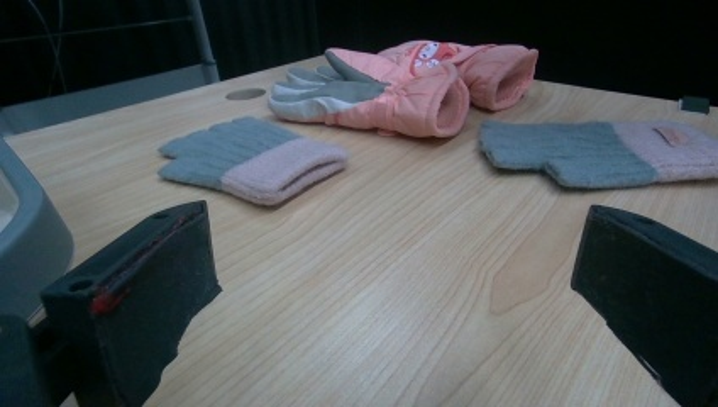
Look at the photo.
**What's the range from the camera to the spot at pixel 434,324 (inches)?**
Approximately 6.2 inches.

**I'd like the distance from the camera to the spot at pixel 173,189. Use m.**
Approximately 0.266 meters.

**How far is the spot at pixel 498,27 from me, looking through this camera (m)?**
Approximately 0.673 meters.

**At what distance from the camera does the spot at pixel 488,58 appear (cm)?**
Approximately 35.2 centimeters.

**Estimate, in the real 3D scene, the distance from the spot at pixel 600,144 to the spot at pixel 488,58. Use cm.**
Approximately 13.8 centimeters.

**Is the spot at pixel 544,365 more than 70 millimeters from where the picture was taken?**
Yes.

